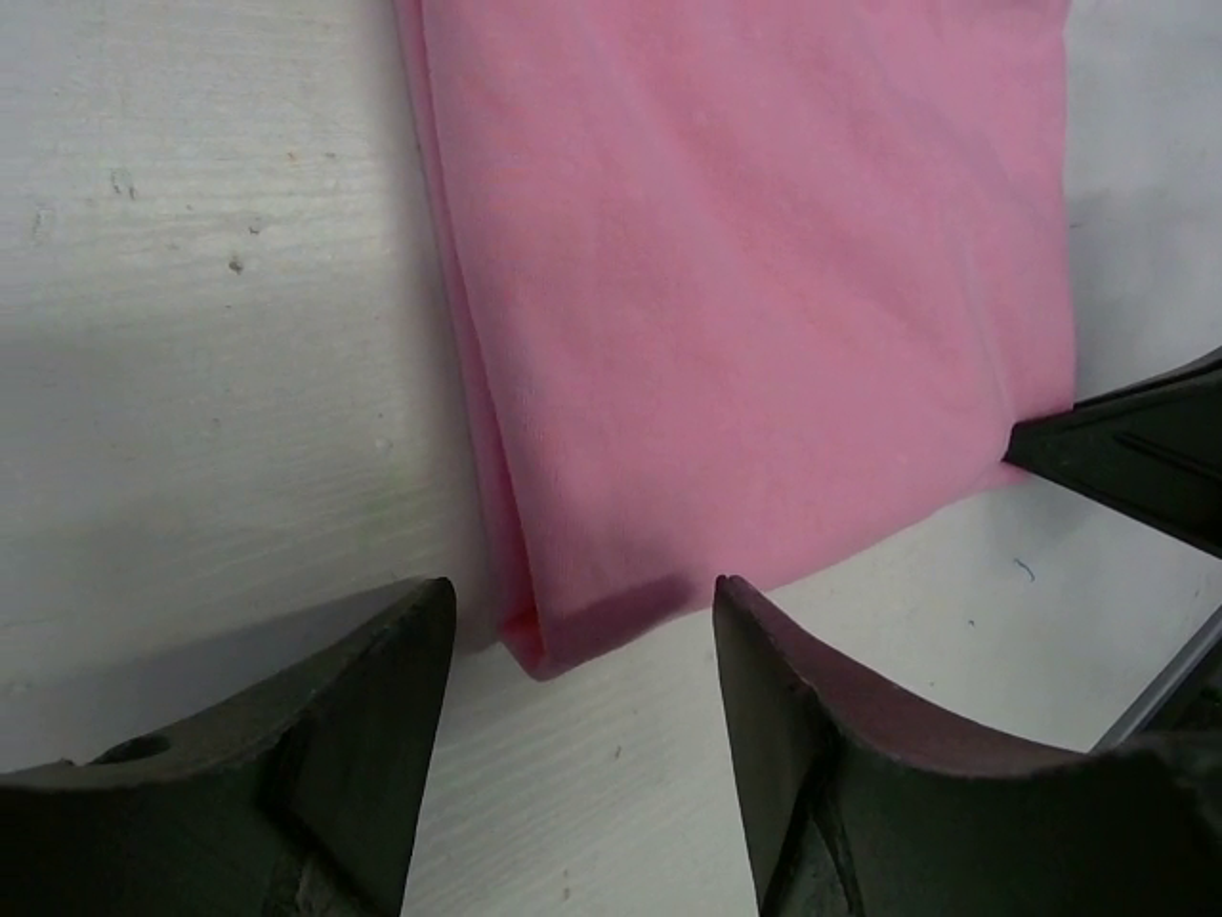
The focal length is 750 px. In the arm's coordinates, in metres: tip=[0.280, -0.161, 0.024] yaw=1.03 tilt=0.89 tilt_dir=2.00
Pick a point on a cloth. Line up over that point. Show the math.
Cloth: pixel (764, 287)
Going straight down, the gripper lands at: (574, 583)
Offset right in the image ≈ 0.057 m
Offset up in the image ≈ 0.062 m
Image right, in the arm's axes = (cos(yaw), sin(yaw)) = (cos(1.03), sin(1.03)) = (0.515, 0.857)
Image up, in the arm's axes = (-sin(yaw), cos(yaw)) = (-0.857, 0.515)
Move = offset right × image right + offset up × image up = 0.057 × (0.515, 0.857) + 0.062 × (-0.857, 0.515) = (-0.024, 0.081) m
New position = tip + move = (0.280, -0.161) + (-0.024, 0.081) = (0.256, -0.080) m
Length of the move = √((-0.024)² + 0.081²) = 0.084 m
Lined up before the move (within 0.02 m)? 0.084 ≥ 0.02, so no
